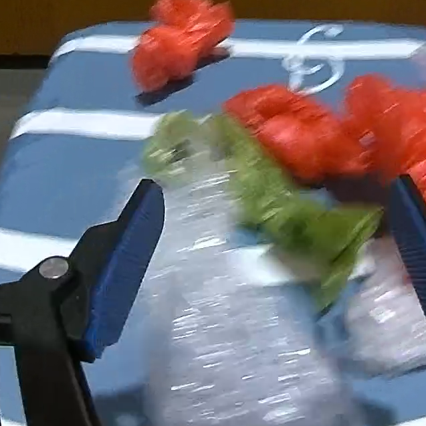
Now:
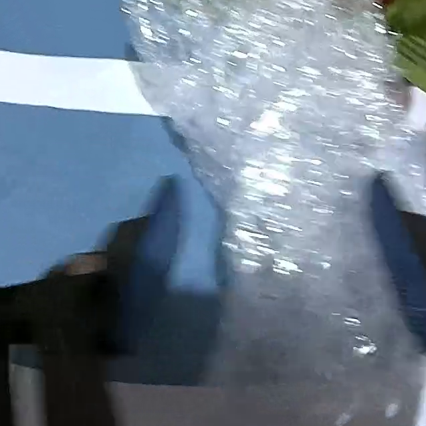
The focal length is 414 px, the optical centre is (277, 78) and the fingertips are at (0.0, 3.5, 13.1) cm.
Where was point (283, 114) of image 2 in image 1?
[239, 289]
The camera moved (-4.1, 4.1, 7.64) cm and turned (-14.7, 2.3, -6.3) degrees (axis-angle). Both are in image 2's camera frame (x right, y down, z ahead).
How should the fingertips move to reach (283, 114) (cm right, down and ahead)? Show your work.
In image 1: (239, 289)
Lens distortion: too large to triangulate
Estimated depth ≈ 13.9 cm
Right of the camera = (x - centre x) × depth / focal length = (283 - 277) × 13.9 / 414 = 0.2 cm
Down from the camera = (y - centre y) × depth / focal length = (114 - 78) × 13.9 / 414 = 1.2 cm
Offset = (right, down, depth) - fingertips = (0.2, 1.2, 13.9) - (0.0, 3.5, 13.1) = (0.2, -2.3, 0.8) cm
Between the fingers? no
